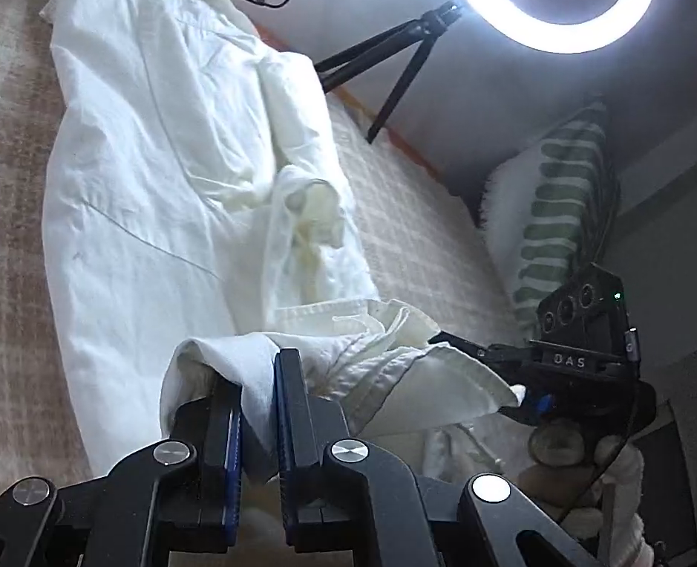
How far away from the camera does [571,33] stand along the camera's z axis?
41.8 centimetres

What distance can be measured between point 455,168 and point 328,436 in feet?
2.796

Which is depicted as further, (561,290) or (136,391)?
(561,290)

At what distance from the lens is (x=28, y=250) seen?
0.136 m

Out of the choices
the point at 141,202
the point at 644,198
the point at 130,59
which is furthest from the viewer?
the point at 644,198

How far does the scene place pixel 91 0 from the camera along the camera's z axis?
19.3cm

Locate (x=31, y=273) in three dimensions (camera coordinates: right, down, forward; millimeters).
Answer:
(-111, -1, 133)

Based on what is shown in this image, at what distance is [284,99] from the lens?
0.324 meters

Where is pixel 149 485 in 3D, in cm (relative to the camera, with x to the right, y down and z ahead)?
(-3.2, 3.5, 6.7)

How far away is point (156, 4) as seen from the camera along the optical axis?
0.234 metres

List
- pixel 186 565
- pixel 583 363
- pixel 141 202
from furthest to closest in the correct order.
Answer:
pixel 583 363 → pixel 141 202 → pixel 186 565

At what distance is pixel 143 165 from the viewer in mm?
179

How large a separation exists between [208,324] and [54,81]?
147mm

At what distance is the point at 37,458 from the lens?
0.109 m

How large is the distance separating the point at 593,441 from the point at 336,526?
0.282 metres

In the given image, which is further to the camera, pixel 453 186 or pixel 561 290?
pixel 453 186

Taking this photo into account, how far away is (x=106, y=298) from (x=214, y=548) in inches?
4.03

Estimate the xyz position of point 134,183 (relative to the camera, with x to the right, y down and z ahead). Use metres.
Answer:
(-0.087, -0.041, 0.169)

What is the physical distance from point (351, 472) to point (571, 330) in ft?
0.966

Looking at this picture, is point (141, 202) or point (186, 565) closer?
point (186, 565)

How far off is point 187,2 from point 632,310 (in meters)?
1.468

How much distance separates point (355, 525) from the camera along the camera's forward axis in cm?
7.1

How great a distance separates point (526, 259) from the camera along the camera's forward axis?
84.1 centimetres
